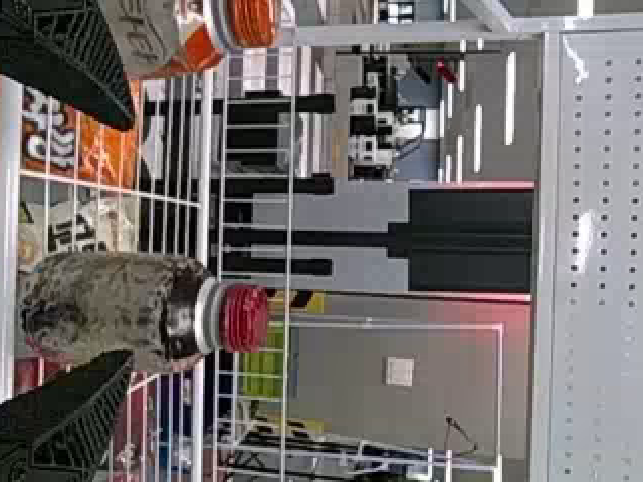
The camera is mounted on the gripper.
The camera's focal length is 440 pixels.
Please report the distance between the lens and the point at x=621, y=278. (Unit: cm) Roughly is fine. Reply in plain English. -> The range from the camera to the point at x=621, y=278 is 41cm.
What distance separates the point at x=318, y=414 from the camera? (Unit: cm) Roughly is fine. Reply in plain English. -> The estimated depth of the point at x=318, y=414 from the camera is 211cm.
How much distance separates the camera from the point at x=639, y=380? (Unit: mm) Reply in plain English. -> From the lens, the point at x=639, y=380 is about 406mm away.
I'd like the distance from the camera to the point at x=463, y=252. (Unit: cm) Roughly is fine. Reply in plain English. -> The point at x=463, y=252 has a depth from the camera of 130cm.
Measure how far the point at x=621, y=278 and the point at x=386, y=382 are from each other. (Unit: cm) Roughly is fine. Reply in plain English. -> The 3D distance between the point at x=621, y=278 and the point at x=386, y=382 comes to 175cm.
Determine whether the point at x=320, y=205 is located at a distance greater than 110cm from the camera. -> Yes
